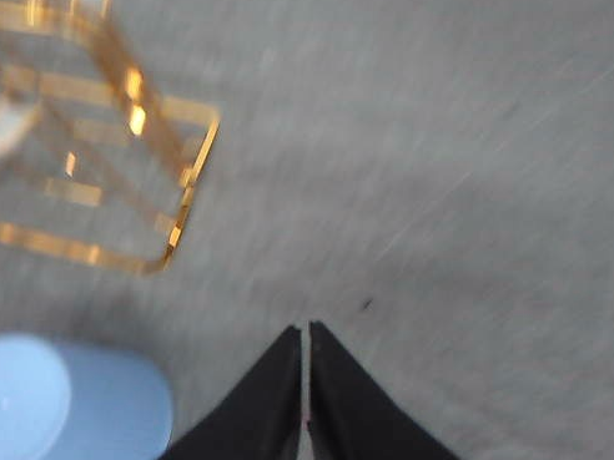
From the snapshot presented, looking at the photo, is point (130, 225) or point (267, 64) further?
point (267, 64)

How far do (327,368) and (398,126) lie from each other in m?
0.324

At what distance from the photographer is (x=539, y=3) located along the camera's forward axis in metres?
0.443

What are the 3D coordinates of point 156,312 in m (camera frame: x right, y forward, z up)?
(-0.095, 0.357, -0.052)

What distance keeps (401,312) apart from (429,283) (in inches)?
1.04

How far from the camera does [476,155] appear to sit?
39.2 centimetres

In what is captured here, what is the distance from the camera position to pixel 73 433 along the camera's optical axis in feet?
0.781

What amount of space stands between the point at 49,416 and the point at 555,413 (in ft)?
0.865

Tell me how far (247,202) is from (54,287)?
135 millimetres

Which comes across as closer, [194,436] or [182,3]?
[194,436]

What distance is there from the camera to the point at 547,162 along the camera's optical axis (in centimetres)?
38.7

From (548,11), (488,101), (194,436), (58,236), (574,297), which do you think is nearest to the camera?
(194,436)

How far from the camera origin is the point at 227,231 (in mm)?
377

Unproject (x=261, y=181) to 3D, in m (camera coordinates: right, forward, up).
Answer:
(-0.032, 0.391, 0.034)

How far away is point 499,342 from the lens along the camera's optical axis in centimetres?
34.2

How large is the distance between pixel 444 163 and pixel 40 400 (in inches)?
11.11

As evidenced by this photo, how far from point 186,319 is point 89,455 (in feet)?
0.363

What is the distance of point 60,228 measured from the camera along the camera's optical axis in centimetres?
38.2

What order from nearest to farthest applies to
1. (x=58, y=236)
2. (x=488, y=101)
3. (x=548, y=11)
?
(x=58, y=236), (x=488, y=101), (x=548, y=11)

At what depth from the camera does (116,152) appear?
0.404 meters

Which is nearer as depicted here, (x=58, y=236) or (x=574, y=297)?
(x=574, y=297)

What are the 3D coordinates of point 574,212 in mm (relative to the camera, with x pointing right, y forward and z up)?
(176, 373, 12)

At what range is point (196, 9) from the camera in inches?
17.88
